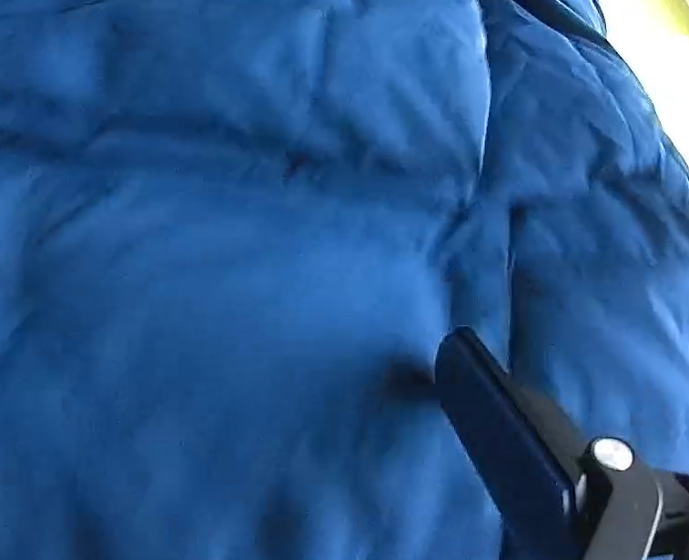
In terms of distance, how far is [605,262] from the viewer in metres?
0.144

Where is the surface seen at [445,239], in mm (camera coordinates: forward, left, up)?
(137, -25, 9)

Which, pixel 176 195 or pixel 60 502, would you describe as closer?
pixel 60 502

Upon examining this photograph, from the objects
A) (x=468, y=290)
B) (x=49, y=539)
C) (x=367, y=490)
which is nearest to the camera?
(x=49, y=539)

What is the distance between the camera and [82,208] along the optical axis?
11.9 cm

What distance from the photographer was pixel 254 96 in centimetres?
12.2

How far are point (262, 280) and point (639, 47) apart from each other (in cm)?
23.5

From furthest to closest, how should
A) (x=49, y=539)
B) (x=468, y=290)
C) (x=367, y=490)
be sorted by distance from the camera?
(x=468, y=290) > (x=367, y=490) > (x=49, y=539)

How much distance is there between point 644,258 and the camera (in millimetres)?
147

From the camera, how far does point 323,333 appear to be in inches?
4.74

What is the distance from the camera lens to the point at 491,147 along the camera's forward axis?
15.0cm

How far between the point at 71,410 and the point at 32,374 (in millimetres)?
11

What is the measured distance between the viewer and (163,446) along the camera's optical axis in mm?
103

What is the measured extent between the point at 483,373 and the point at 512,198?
61 millimetres

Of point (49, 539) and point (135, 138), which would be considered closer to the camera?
point (49, 539)

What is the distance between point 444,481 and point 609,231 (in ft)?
0.269

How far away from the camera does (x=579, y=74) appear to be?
0.163m

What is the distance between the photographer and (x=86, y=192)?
121mm

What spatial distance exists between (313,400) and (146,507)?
0.130ft

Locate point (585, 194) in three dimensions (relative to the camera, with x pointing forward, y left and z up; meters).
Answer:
(0.151, -0.071, 0.021)

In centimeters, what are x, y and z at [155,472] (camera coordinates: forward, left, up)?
(10.1, 3.5, -3.9)

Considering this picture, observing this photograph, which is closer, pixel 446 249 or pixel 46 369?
pixel 46 369

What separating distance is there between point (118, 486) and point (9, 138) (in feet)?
0.302
